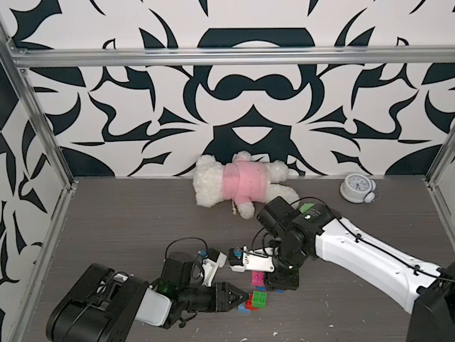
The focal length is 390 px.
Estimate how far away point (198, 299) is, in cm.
85.4
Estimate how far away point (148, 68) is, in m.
0.99
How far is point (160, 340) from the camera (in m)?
0.90
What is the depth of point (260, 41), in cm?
94.0
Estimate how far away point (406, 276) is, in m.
0.52
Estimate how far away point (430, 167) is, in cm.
125.3
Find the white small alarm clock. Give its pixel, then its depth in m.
(358, 188), 1.160 m
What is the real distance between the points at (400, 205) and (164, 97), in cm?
78.1
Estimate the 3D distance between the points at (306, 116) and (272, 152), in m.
0.16
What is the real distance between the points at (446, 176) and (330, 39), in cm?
61.2
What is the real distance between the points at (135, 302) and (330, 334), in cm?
54.5
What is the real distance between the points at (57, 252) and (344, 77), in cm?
90.5
